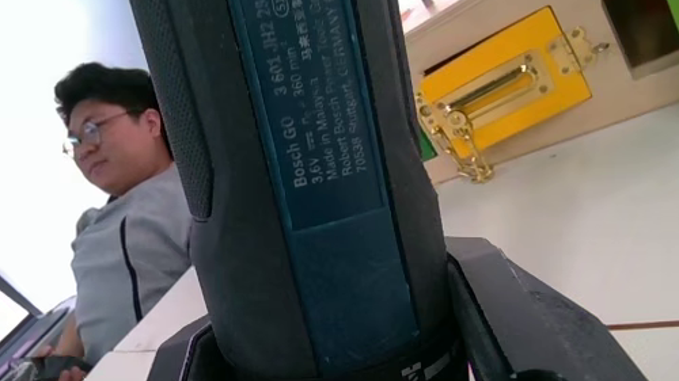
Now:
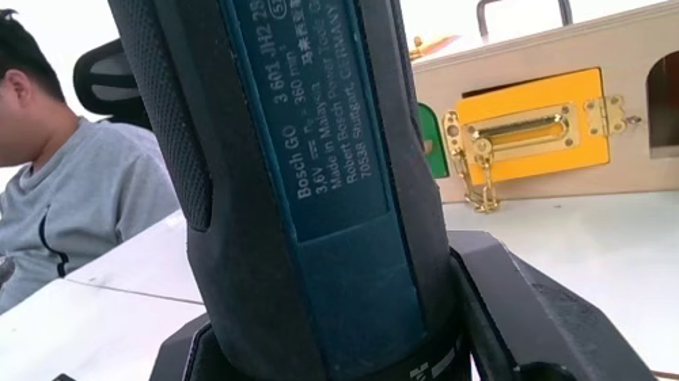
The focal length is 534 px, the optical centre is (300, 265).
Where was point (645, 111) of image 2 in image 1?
[612, 34]
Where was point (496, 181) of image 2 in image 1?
[482, 148]
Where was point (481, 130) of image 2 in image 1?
[451, 103]
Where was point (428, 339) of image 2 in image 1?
on the gripper
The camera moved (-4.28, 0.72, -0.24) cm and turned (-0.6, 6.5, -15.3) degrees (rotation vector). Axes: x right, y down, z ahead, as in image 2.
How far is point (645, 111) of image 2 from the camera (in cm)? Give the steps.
Match in image 1: (612, 34)
Lens distortion: small
Corrected for the turn = (612, 34) rotated by (0.6, -6.5, 15.3) degrees = (583, 120)
Parallax in x = 583 − 645 = -62 px
Pixels from centre = 583 − 300 = 283 px
Depth = (focal length × move right − pixels from centre × move ahead) ÷ parallax = (534 × (-4.28) − 283 × (-0.24)) ÷ (-62) = (-2285.52 − (-67.92)) ÷ (-62) = -2217.6 ÷ (-62) = 35.8 cm
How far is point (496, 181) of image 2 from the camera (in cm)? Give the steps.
Match in image 1: (482, 148)
Lens distortion: small
Corrected for the turn = (482, 148) rotated by (0.6, -6.5, 15.3) degrees = (442, 189)
Parallax in x = 442 − 496 = -54 px
Pixels from centre = 442 − 300 = 142 px
Depth = (focal length × move right − pixels from centre × move ahead) ÷ parallax = (534 × (-4.28) − 142 × (-0.24)) ÷ (-54) = (-2285.52 − (-34.08)) ÷ (-54) = -2251.44 ÷ (-54) = 41.7 cm
